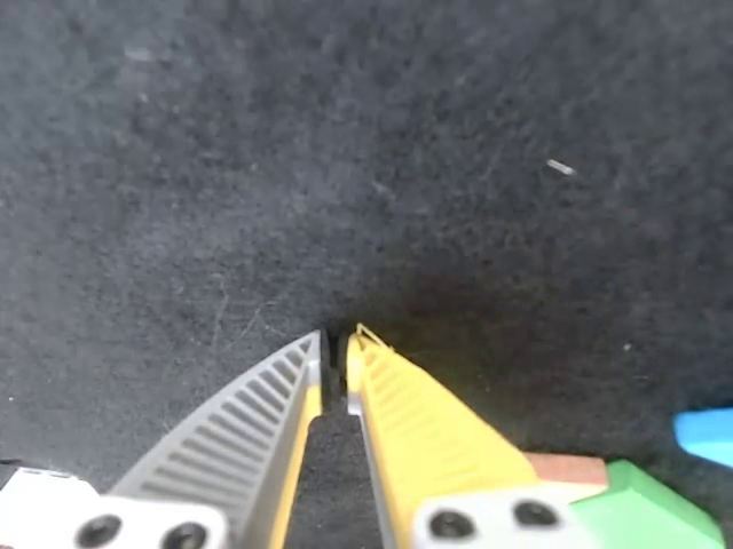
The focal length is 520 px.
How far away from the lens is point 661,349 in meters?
0.091

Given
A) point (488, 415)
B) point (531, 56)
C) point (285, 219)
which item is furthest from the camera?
point (488, 415)

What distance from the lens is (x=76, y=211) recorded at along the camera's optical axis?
0.095 m

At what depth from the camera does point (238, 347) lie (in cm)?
11.5

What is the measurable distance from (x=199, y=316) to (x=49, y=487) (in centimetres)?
14.5

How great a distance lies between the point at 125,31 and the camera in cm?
7.0

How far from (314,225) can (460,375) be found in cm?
4.5

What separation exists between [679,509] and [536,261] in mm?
75

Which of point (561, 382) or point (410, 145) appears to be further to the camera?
point (561, 382)

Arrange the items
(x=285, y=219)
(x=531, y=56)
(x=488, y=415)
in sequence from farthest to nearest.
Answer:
1. (x=488, y=415)
2. (x=285, y=219)
3. (x=531, y=56)

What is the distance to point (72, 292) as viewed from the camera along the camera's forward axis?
0.113 meters

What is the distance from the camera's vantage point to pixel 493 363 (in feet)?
0.336

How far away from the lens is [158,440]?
154mm

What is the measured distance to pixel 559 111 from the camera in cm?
6.7

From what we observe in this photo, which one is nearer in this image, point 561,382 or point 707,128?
point 707,128

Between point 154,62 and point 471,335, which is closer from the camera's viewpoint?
point 154,62

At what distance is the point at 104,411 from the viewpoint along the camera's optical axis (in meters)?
0.149

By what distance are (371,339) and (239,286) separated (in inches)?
1.09

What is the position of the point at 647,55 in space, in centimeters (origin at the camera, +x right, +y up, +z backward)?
(3.4, 2.5, -6.0)

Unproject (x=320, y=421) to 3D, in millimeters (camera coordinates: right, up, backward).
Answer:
(-8, -38, -130)

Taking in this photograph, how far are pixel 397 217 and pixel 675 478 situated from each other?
0.302 feet

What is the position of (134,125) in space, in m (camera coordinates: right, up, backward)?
(-0.034, 0.022, -0.080)

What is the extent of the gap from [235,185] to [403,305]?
3.7cm
